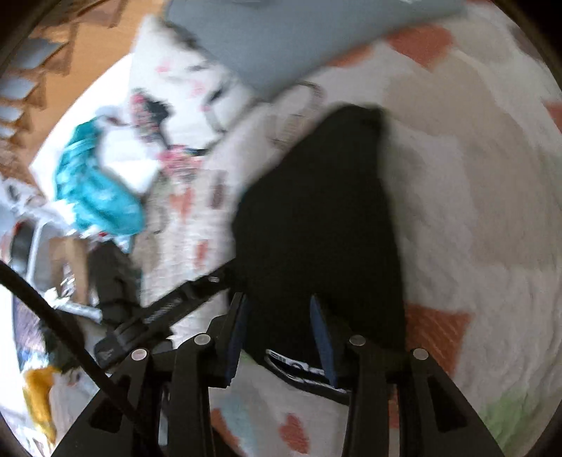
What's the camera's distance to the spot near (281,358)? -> approximately 142 millimeters
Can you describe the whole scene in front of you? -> A dark, bunched-up piece of fabric lies on a pale patterned cover that looks like a patchwork quilt on a bed. A plain grey, soft-looking item and a white one with a floral print are at the far end. A blurry clutter of items fills the left side, and black gripper fingers reach in from the bottom.
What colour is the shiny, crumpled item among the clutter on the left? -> It is turquoise.
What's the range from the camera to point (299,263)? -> approximately 152 millimeters
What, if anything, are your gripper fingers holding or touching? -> My fingers are at a dark piece of fabric, but I can't tell whether they are gripping it.
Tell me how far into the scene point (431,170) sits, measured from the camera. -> approximately 121 millimeters
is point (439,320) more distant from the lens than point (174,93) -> no
